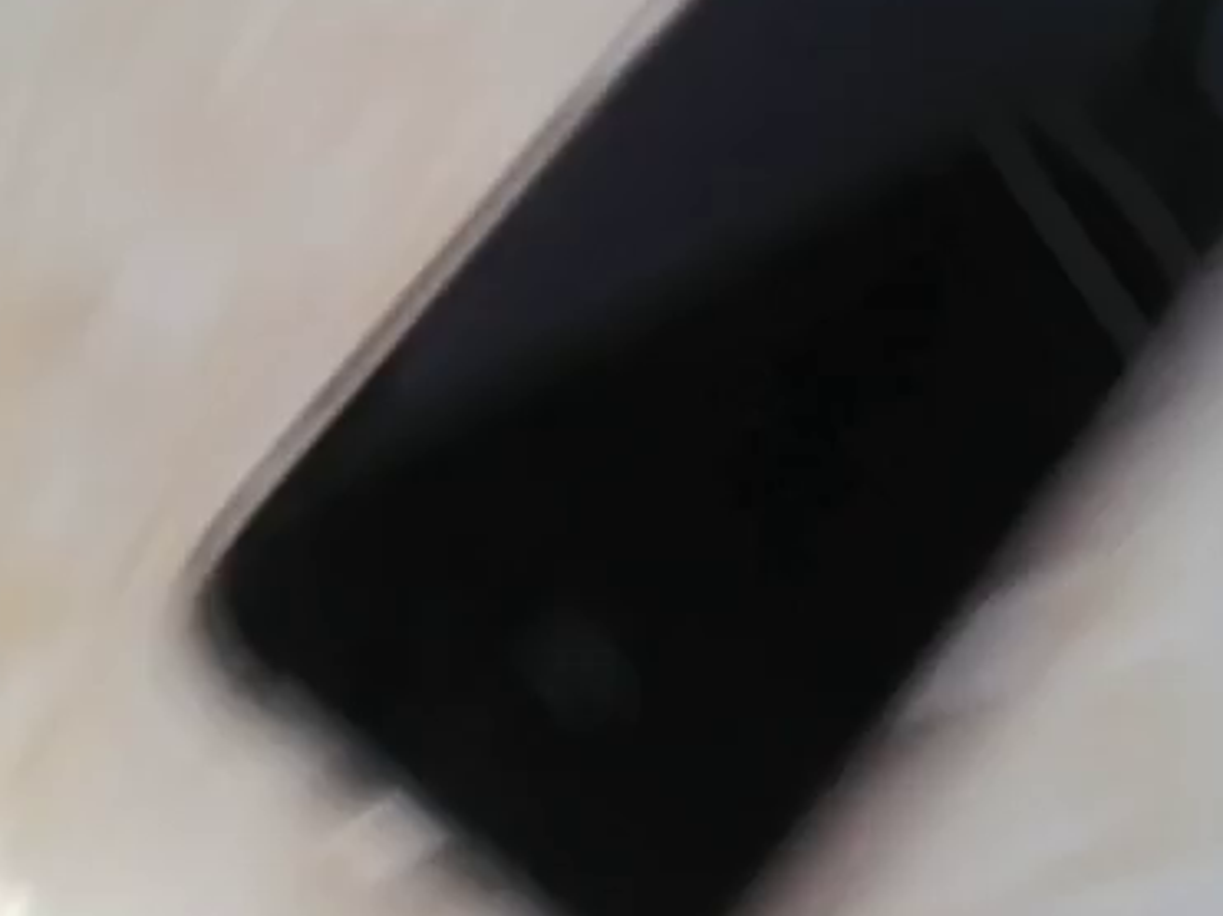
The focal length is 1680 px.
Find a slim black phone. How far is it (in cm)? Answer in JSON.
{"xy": [627, 525], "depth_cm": 17.2}
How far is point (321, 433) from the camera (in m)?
0.18
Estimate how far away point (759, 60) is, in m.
0.19
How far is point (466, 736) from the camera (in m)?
0.17
